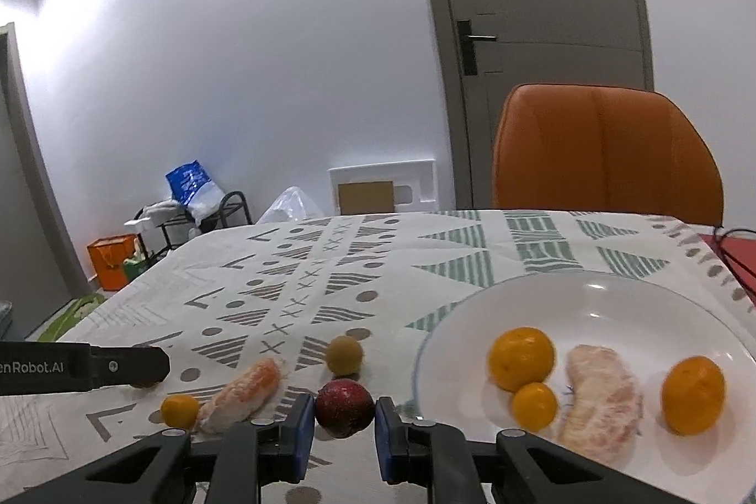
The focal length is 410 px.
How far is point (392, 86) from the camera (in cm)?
150.6
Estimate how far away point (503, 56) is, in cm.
130.4
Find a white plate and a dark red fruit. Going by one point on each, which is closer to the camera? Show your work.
White plate: at (655, 328), depth ≈ 21.5 cm
Dark red fruit: at (342, 406), depth ≈ 12.7 cm
Compare the depths: 12.7 < 21.5
Closer: dark red fruit
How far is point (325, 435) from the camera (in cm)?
23.2
